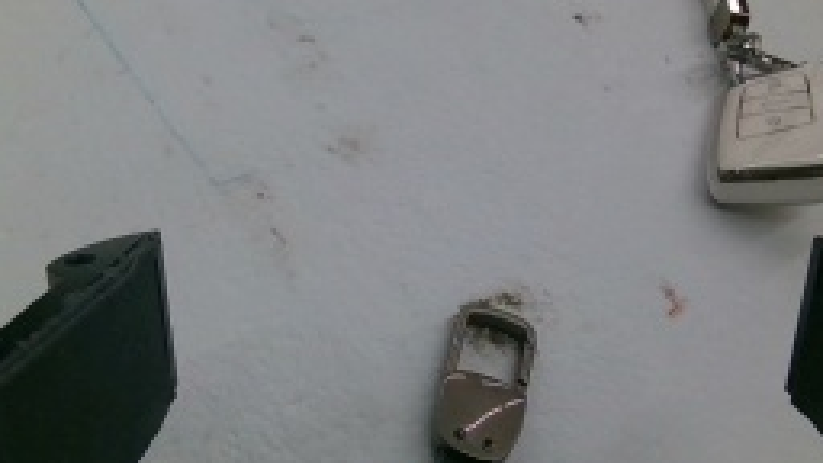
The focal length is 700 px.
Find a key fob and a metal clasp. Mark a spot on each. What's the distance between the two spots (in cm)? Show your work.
Key fob: at (782, 136), depth: about 22.2 cm
Metal clasp: at (480, 413), depth: about 16.2 cm
Offset across the image: about 12.5 cm
Depth offset = 22.2 - 16.2 = 6.0 cm
Total distance = sqrt(offset across the image^2 + depth offset^2) = sqrt(12.5^2 + 6.0^2) = 13.9 cm
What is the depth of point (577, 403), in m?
0.177
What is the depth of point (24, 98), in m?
0.212
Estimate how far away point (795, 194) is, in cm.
21.4
